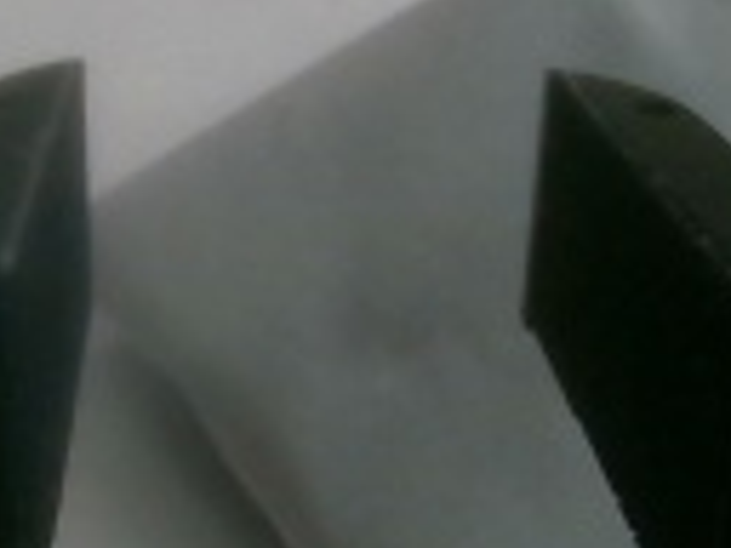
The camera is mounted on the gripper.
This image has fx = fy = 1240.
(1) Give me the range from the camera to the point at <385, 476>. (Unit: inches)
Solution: 4.8 inches
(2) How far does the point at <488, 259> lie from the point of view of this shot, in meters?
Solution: 0.123 meters
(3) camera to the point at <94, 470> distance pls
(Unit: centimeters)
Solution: 14.4 centimeters
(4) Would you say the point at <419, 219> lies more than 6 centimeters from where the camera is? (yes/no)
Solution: Yes
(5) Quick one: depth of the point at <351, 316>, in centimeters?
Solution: 12.6 centimeters
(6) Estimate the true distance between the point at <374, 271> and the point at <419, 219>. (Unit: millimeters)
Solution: 7 millimeters
